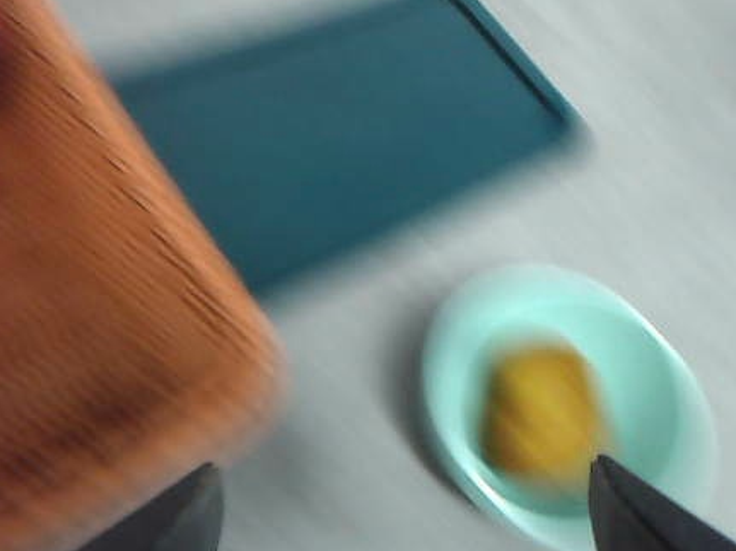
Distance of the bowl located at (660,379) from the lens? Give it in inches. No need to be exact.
That's 14 in.
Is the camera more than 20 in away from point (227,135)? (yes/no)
no
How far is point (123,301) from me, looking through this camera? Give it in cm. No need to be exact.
I'd say 33 cm.
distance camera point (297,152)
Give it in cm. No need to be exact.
Around 42 cm.
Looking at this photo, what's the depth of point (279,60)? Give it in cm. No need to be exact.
I'd estimate 45 cm.
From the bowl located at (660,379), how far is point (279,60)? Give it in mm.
approx 268 mm
